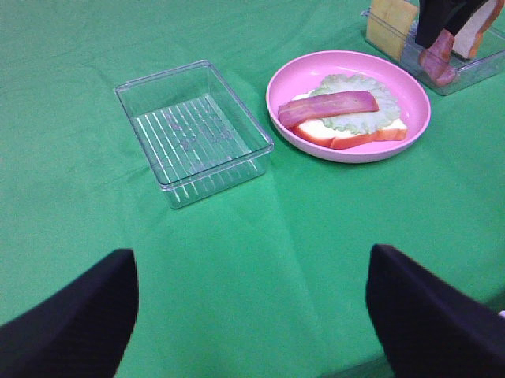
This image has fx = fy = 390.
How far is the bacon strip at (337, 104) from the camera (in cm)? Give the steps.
True size ~ 12.6 cm
Edges: (279, 116), (374, 97)
Size in pixels = sqrt((374 - 279)**2 + (116 - 97)**2) = 97 px
Distance from the camera = focal length * true size / size in pixels = 390 * 12.6 / 97 = 50.7 cm
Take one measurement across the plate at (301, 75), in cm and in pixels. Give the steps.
True size ~ 20.8 cm
Edges: (267, 106), (430, 106)
Size in pixels = 430 - 267 = 163 px
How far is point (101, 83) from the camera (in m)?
0.588
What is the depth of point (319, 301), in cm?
36.6
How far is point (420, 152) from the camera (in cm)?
48.9
